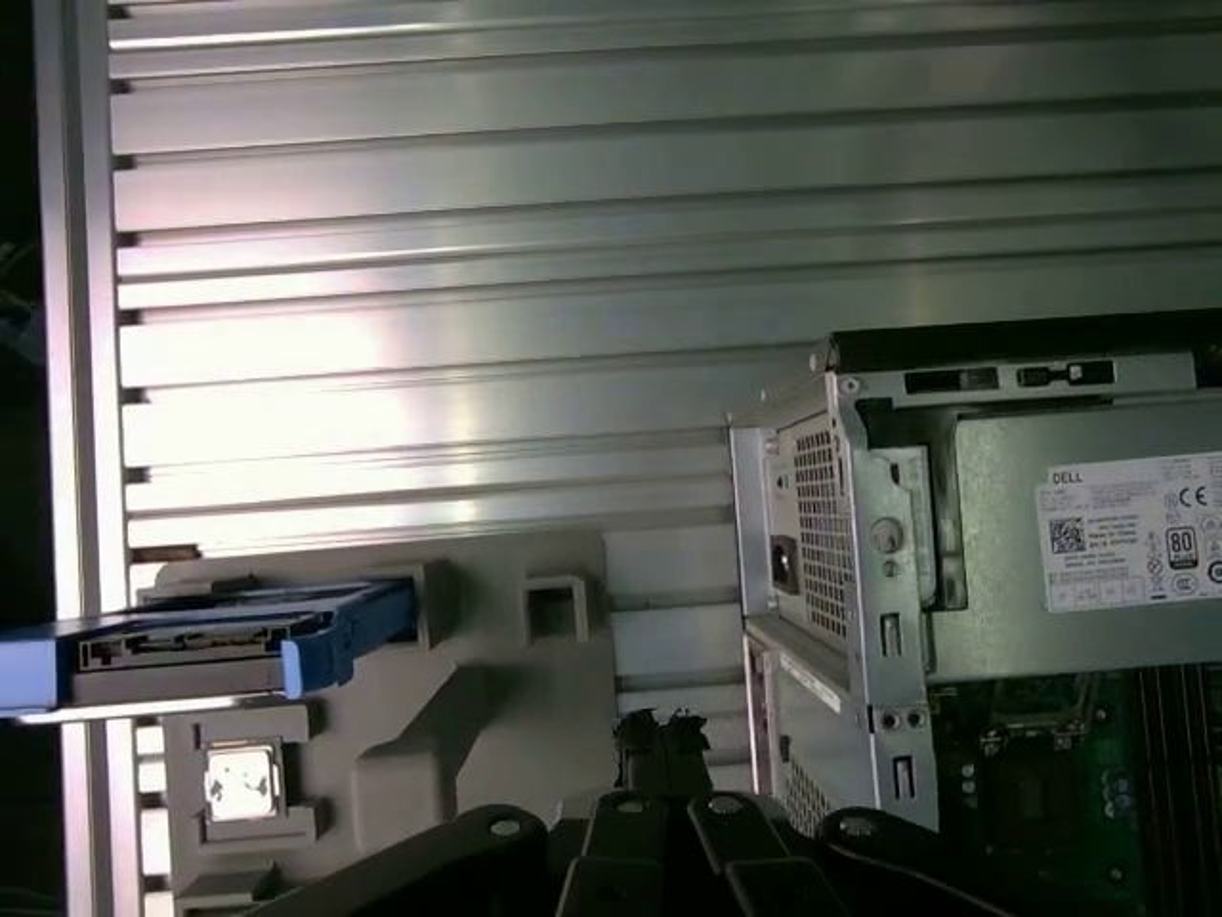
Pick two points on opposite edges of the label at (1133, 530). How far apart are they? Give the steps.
Real size ≈ 4.2 cm
Opposite edges: (1127, 459), (1140, 603)
Apparent size = √((1140 - 1127)² + (603 - 459)²) = 145 px
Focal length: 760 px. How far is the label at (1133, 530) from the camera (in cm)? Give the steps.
Depth = focal length × real size / apparent size = 760 × 4.2 / 145 = 22.0 cm
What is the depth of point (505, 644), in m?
0.365
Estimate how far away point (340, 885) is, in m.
0.088
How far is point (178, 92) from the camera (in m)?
0.381
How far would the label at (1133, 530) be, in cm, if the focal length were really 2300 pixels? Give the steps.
Depth = focal length × real size / apparent size = 2300 × 4.2 / 145 = 66.6 cm
